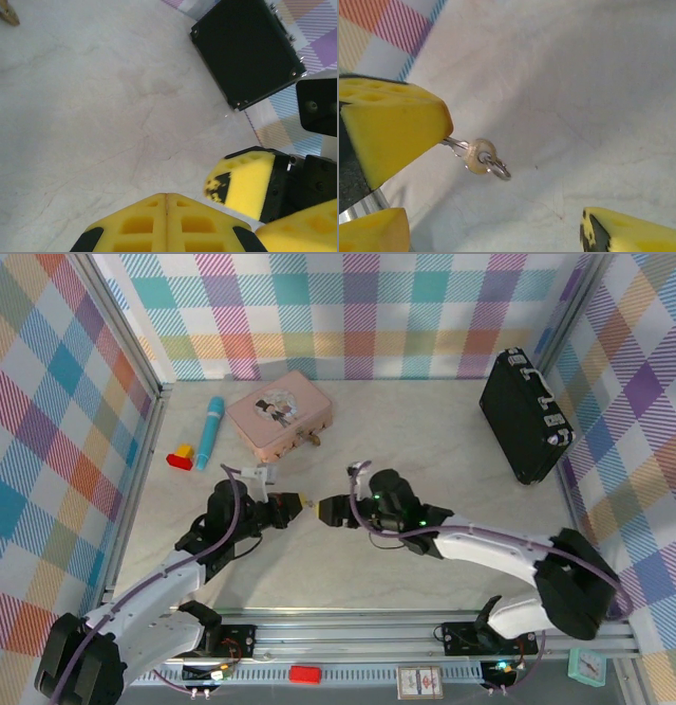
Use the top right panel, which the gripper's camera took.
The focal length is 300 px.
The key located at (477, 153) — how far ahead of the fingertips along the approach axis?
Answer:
0.035 m
